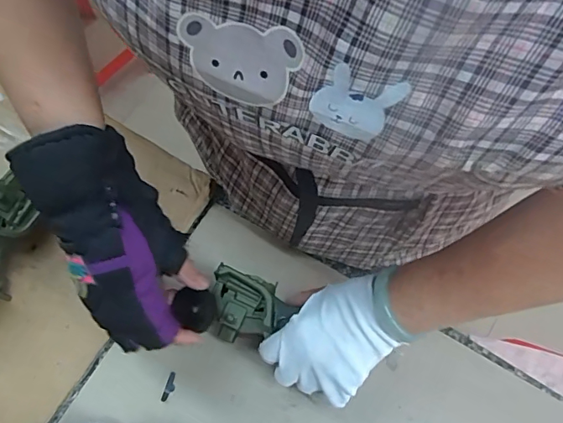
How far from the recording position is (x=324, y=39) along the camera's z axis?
18.4 centimetres

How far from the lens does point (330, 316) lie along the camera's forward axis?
1.345ft

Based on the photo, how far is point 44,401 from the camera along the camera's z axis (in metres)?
0.467

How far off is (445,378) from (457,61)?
0.407 metres

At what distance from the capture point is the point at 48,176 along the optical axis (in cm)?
33.4

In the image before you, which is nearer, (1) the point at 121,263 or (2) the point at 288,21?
(2) the point at 288,21

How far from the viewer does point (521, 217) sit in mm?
322

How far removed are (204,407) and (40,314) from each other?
8.29 inches

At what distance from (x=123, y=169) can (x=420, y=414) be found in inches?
14.84

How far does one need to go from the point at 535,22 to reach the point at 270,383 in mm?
409

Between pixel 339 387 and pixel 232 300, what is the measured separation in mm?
130

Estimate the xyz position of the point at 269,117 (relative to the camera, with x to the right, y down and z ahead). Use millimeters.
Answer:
(-6, -42, 224)

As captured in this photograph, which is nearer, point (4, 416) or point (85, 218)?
point (85, 218)

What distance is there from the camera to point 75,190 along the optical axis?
34.0 centimetres

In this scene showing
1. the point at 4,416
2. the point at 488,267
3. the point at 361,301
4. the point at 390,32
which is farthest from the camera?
the point at 4,416

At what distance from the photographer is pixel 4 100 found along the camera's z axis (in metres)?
0.611

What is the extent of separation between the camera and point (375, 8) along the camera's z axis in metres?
0.168

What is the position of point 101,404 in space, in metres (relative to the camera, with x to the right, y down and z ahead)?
(-0.191, 0.205, 0.474)

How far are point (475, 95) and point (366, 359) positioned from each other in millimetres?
278

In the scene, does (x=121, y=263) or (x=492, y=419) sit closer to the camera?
(x=121, y=263)

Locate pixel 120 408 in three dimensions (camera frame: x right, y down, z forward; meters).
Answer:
(-0.171, 0.209, 0.473)

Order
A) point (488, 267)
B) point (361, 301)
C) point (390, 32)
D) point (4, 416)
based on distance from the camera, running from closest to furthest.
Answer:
point (390, 32), point (488, 267), point (361, 301), point (4, 416)

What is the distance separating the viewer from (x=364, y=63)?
181 mm
